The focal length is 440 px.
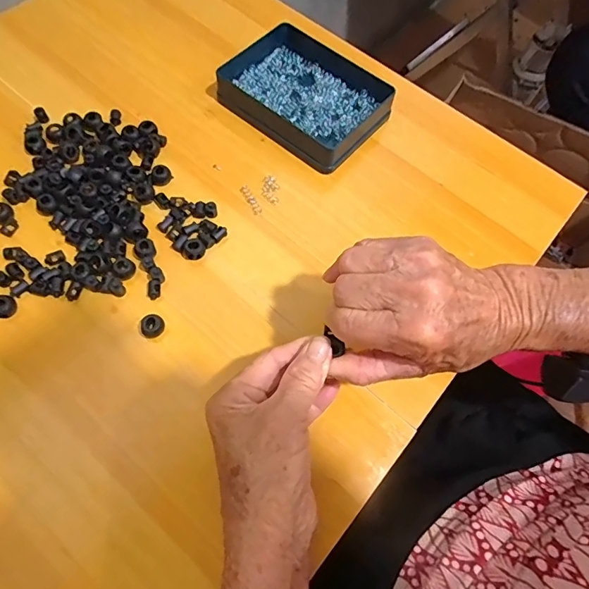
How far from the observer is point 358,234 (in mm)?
389

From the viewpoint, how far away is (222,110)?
1.448ft

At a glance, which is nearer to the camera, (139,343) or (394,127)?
(139,343)

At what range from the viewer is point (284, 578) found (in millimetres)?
220

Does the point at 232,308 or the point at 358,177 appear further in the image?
the point at 358,177

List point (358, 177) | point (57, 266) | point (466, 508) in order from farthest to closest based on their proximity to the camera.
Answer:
point (358, 177) → point (57, 266) → point (466, 508)

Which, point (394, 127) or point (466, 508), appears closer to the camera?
point (466, 508)

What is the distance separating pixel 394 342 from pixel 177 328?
18.0 cm

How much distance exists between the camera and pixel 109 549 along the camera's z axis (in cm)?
27.8

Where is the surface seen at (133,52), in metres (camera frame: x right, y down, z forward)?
(-0.171, -0.257, 0.465)

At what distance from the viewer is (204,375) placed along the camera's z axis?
32.9 centimetres

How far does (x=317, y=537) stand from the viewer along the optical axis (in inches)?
11.21

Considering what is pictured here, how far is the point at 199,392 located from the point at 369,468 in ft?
0.44

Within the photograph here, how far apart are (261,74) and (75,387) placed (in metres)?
0.35

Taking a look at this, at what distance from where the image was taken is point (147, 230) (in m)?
0.37

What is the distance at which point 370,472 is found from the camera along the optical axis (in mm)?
307

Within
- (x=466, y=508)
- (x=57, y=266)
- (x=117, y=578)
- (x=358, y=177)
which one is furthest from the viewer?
(x=358, y=177)

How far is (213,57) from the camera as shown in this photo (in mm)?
469

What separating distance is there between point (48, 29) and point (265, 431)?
501 millimetres

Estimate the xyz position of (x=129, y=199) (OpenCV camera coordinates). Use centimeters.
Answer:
(-14.3, -8.2, 38.1)

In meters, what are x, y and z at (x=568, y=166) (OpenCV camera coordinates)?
(0.531, -0.248, 0.848)

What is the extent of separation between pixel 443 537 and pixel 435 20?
1.50 m

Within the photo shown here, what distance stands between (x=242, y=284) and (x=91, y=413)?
14.7cm
